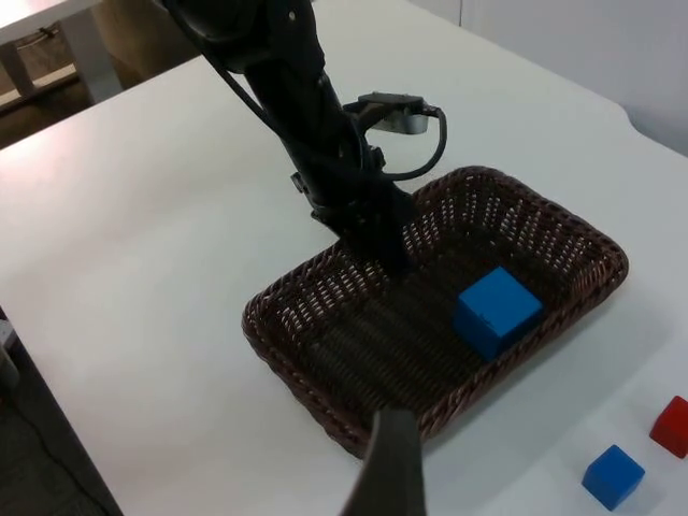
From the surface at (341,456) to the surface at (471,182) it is 29.6 cm.
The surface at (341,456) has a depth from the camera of 52.5 cm.
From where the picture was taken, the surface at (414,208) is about 56.7 cm away.
